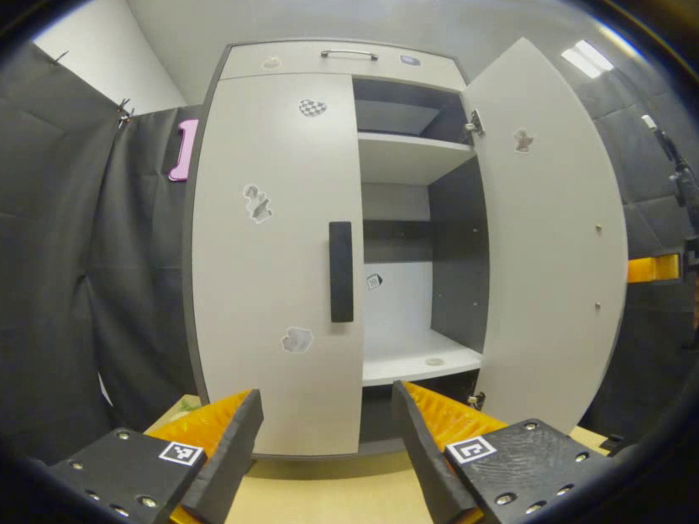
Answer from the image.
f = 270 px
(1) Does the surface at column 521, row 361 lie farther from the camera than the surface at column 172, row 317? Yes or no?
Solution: No
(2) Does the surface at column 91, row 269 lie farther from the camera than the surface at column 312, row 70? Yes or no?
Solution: Yes
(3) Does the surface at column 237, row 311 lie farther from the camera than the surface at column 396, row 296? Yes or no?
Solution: No
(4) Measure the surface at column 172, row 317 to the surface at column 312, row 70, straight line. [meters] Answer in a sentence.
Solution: The 3D distance between the surface at column 172, row 317 and the surface at column 312, row 70 comes to 0.972 m.
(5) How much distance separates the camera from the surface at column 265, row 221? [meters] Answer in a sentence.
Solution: Along the camera's viewing axis, the surface at column 265, row 221 is 0.371 m out.
